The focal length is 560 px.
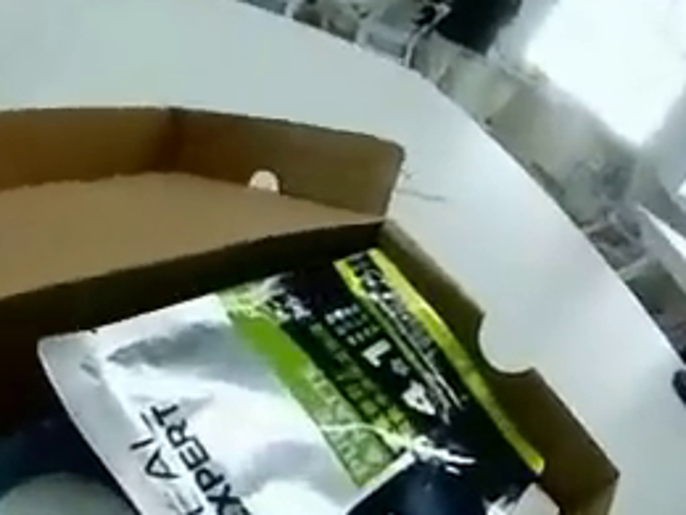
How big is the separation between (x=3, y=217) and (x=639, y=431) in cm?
52.7

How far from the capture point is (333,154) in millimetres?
270

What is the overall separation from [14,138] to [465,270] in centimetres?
37.7

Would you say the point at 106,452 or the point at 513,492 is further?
the point at 513,492

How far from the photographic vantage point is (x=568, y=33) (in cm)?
436.9

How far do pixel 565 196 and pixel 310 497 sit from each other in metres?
4.605

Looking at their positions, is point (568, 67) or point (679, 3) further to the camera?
point (568, 67)

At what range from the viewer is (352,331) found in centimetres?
19.5

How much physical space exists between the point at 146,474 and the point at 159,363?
33 mm

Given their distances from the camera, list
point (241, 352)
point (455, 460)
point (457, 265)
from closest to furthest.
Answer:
1. point (241, 352)
2. point (455, 460)
3. point (457, 265)

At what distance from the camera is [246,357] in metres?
0.158

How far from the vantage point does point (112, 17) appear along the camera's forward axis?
568mm

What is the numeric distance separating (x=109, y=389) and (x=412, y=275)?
0.476 feet

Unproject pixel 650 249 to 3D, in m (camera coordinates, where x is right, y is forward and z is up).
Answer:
(1.243, 2.004, 0.072)

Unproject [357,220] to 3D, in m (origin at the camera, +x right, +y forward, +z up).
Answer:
(0.006, 0.231, 0.015)

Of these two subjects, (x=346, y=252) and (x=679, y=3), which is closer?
(x=346, y=252)

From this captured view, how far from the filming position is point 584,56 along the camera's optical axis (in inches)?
168.24

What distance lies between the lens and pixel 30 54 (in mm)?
407

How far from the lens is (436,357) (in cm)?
21.4

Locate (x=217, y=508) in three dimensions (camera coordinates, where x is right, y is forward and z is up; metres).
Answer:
(-0.029, 0.120, -0.059)

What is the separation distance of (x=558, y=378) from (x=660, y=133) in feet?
14.053

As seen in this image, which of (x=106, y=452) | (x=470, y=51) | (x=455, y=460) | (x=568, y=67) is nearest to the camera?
(x=106, y=452)

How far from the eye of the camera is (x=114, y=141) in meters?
0.285
